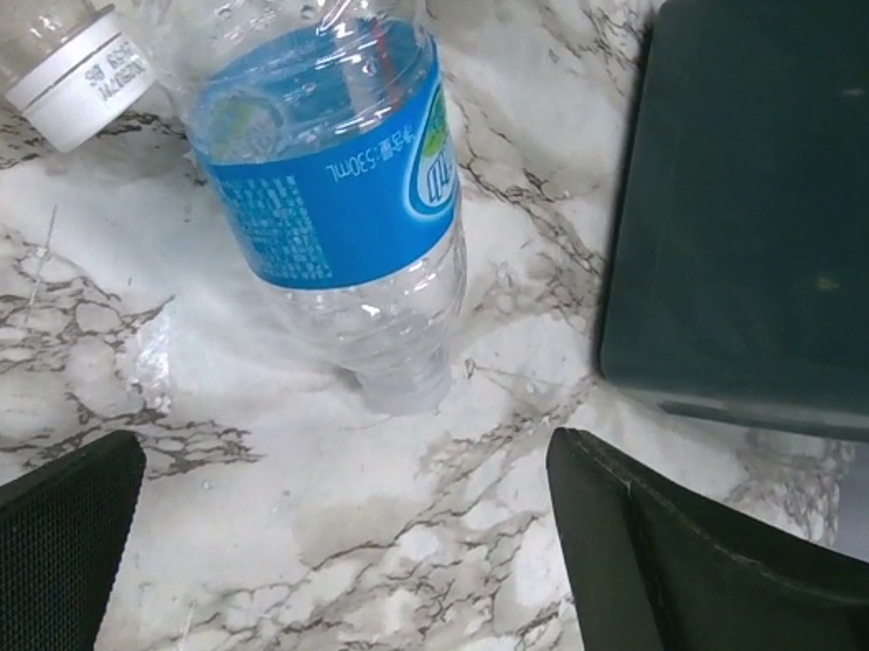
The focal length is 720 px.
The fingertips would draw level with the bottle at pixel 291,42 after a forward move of 5.9 centimetres.
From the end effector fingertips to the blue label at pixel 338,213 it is 5.2 centimetres.
